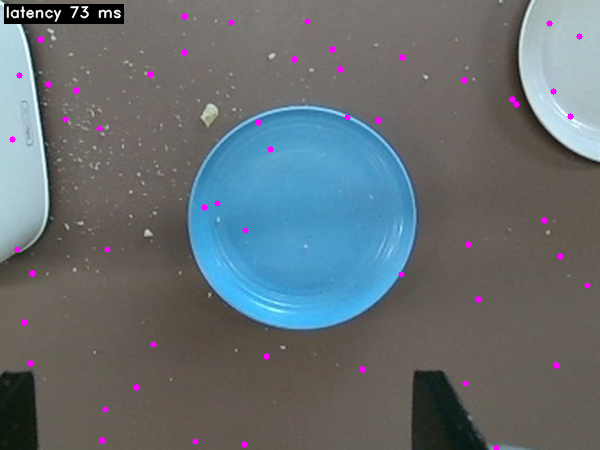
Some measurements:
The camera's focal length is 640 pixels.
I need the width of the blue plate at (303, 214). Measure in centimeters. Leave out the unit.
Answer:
19.9
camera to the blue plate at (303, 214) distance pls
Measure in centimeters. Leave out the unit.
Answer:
57.5
